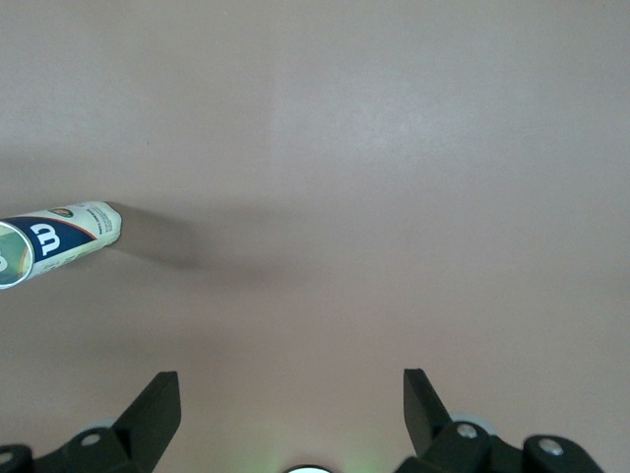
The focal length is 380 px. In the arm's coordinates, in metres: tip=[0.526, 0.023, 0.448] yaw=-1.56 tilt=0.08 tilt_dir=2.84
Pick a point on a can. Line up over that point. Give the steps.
Can: pixel (42, 240)
Going straight down, the gripper lands at: (314, 221)
Offset right in the image: about -0.306 m
Offset up in the image: about 0.007 m (as if seen from straight overhead; perspective puts the point's pixel below the landing spot)
Image right, in the arm's axes = (cos(yaw), sin(yaw)) = (cos(-1.56), sin(-1.56)) = (0.011, -1.000)
Image up, in the arm's axes = (-sin(yaw), cos(yaw)) = (1.000, 0.011)
Move = offset right * image right + offset up * image up = -0.306 * (0.011, -1.000) + 0.007 * (1.000, 0.011) = (0.004, 0.306) m
Target = tip + move = (0.526, 0.023) + (0.004, 0.306) = (0.530, 0.329) m
Distance to move = sqrt(0.004^2 + 0.306^2) = 0.306 m
Lined up to begin with (within 0.02 m)? 0.306 >= 0.02, so no
